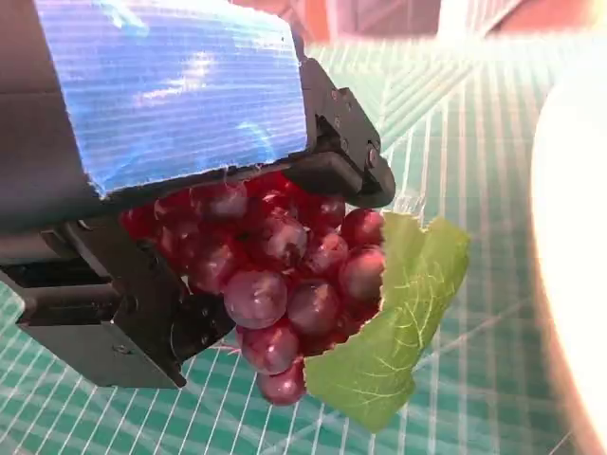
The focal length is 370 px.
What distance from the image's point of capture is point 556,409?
0.13 metres

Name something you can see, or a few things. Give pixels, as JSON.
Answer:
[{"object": "leaf", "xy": [394, 327]}, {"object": "grapes", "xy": [276, 275]}]

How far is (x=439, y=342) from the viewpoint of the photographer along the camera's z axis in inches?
5.89

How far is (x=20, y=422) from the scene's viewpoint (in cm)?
15.6

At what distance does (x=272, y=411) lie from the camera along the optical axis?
143mm

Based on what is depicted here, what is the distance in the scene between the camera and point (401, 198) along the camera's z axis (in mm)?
208

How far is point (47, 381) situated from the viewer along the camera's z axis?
16.6 cm
